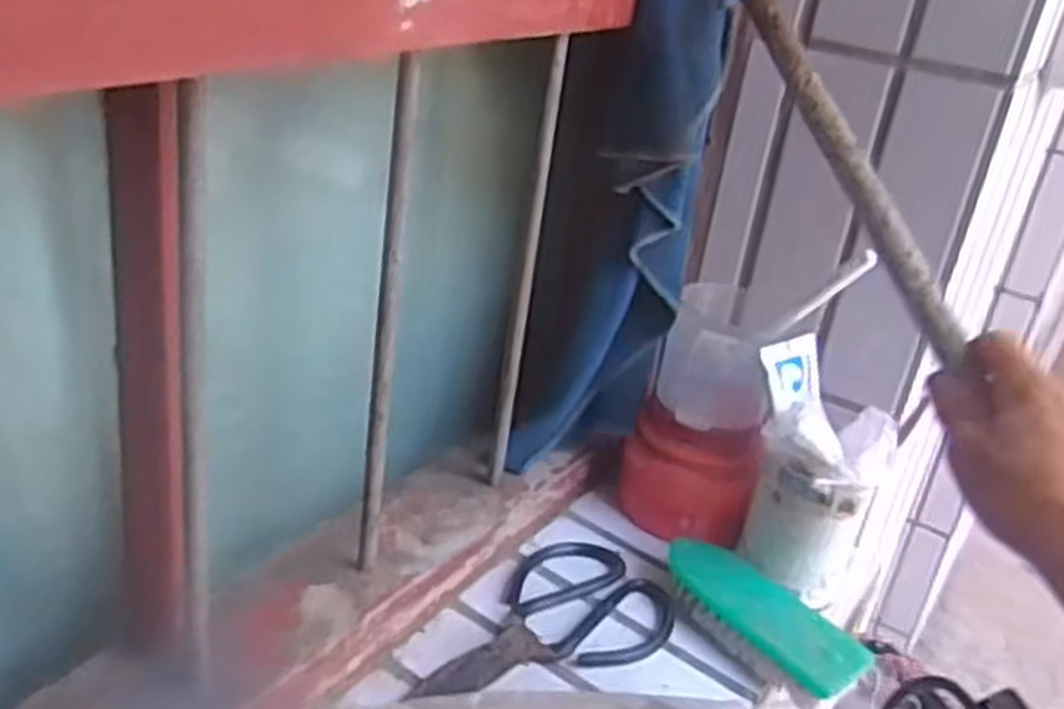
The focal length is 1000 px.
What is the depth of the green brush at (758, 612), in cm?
64.4
